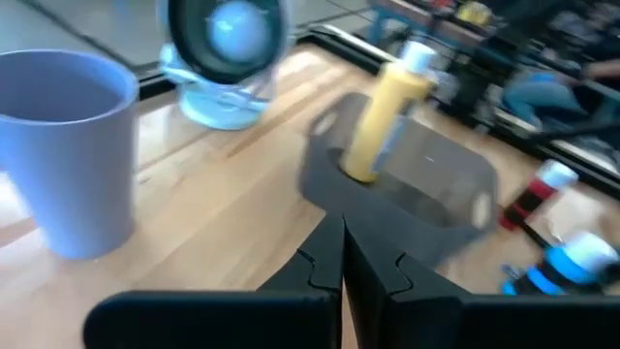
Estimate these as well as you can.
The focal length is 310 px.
Query: If you kept only the pixel columns with index above width / 2, would the white cap at (418, 53) still be visible?
Result: yes
Query: In a horizontally flipped copy of this photo, which side would the cup be on compared with the white cap at (418, 53), left or right?
Result: right
Query: If this photo were rotated 180 degrees, would the cup end up right of centre?
Result: yes
Query: With +z pointing forward from the camera, does the white cap at (418, 53) have the lesser z coordinate compared with the cup?
Result: no
Query: Which statement about distance from the camera is true: the cup is nearer or the white cap at (418, 53) is nearer?
Result: the cup is nearer
